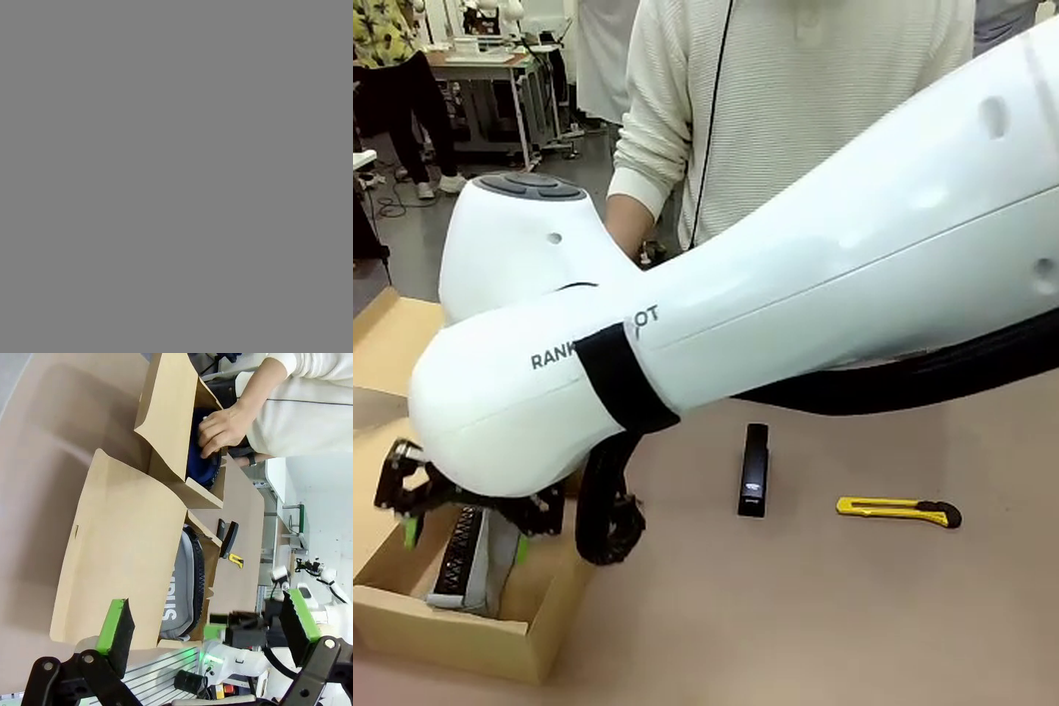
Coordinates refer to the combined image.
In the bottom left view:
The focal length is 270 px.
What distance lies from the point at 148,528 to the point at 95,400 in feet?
0.728

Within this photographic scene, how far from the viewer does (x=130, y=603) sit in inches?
13.49

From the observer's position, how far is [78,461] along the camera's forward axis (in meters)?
0.365

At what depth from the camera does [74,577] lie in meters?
0.277

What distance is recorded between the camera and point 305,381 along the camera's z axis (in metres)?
0.645

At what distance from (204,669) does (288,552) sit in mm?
1728

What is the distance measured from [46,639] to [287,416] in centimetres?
83.7

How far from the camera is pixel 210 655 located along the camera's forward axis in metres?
1.032

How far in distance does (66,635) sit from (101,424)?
0.314m

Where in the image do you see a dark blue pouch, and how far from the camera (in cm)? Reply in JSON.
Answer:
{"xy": [201, 463], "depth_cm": 58.9}

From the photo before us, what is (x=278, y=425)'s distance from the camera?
2.517ft

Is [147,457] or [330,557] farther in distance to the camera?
[330,557]

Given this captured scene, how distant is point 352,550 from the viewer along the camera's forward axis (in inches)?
114.34

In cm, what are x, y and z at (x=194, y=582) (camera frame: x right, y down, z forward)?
(3.2, 9.6, 47.3)

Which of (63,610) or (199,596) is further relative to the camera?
(199,596)

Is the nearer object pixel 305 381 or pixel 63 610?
pixel 63 610

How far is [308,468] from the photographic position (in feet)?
10.073

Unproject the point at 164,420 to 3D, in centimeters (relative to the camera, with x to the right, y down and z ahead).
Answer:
(-1.8, -15.1, 34.8)
